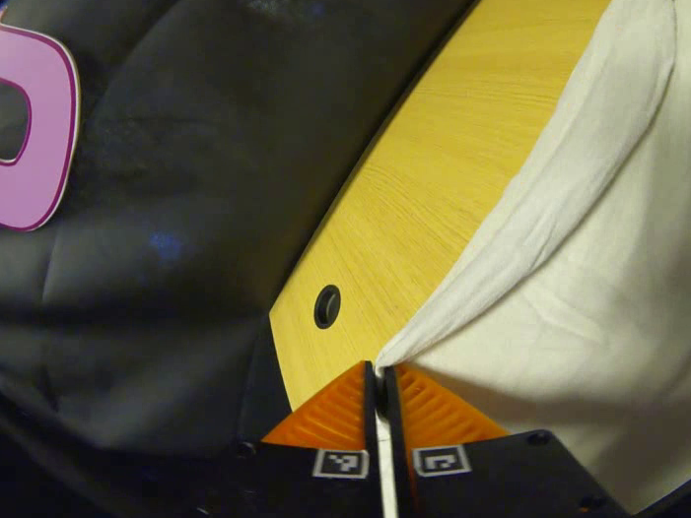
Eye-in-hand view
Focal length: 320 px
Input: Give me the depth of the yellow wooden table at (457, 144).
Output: 0.248 m
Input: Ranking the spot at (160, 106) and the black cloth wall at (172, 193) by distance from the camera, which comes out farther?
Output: the black cloth wall at (172, 193)
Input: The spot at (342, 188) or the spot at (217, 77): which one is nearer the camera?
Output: the spot at (217, 77)
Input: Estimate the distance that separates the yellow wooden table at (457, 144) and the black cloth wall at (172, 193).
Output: 0.297 m
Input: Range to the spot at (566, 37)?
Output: 0.159 m
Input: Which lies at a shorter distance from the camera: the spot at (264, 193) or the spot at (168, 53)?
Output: the spot at (168, 53)
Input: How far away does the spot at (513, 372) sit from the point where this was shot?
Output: 0.136 m
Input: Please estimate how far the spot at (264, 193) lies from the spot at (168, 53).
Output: 0.216 m
